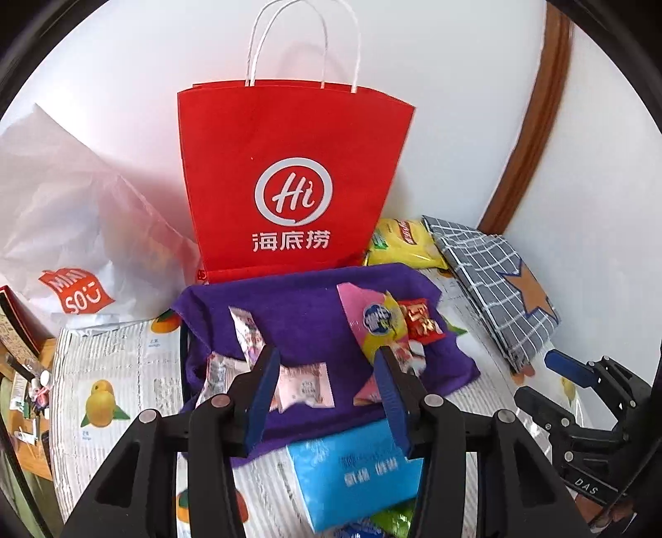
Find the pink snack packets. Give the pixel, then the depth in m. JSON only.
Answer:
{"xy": [305, 386], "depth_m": 0.249}

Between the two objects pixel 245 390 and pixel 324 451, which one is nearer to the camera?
pixel 245 390

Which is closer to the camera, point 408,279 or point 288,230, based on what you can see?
point 288,230

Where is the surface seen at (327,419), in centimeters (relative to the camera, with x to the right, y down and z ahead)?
(0.0, 14.2, 24.7)

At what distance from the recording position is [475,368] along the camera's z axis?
1.015 ft

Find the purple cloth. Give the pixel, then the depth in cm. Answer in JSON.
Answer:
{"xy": [306, 313], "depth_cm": 33.7}

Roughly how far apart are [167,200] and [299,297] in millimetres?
247

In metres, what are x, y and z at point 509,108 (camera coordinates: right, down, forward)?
(0.407, -0.397, 0.344)

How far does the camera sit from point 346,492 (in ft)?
0.517

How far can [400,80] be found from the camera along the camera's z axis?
0.925 feet

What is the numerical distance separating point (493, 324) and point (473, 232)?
301mm

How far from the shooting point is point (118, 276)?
0.200 meters

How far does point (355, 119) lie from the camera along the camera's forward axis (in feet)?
0.663

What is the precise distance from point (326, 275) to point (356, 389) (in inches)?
6.20

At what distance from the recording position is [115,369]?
9.03 inches

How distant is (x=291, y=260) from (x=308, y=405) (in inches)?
7.04

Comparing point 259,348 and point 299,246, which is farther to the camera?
point 299,246

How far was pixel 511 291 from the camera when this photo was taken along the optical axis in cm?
43.2

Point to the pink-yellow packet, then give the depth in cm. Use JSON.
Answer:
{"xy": [374, 317], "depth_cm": 28.0}

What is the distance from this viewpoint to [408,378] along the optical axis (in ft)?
0.283
